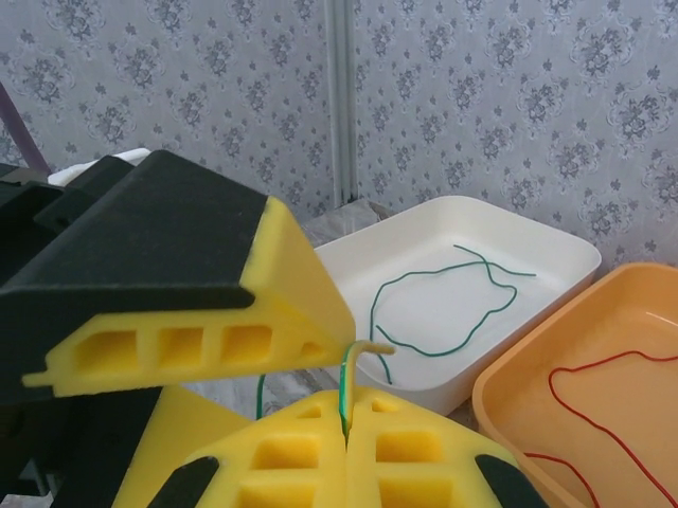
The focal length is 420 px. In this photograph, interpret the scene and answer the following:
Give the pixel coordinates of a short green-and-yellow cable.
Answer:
(350, 379)

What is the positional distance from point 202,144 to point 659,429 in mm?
674

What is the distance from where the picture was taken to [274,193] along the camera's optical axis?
31.02 inches

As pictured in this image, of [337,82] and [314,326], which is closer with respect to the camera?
[314,326]

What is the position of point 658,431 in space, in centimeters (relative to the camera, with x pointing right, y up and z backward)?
(29.2, -16.3, -37.7)

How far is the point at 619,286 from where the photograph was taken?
0.490m

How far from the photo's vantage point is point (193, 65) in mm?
602

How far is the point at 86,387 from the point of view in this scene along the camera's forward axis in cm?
7.1

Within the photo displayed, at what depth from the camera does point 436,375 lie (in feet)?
1.457

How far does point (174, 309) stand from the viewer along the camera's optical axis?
69mm

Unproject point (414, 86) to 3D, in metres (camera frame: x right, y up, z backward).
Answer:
(0.123, 0.279, -0.681)

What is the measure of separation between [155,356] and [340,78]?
2.551ft

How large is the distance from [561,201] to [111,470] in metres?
0.601

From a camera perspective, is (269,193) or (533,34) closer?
(533,34)

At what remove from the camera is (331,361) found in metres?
0.093

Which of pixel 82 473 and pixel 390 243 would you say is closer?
pixel 82 473

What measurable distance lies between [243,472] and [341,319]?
0.042m

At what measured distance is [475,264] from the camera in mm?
621
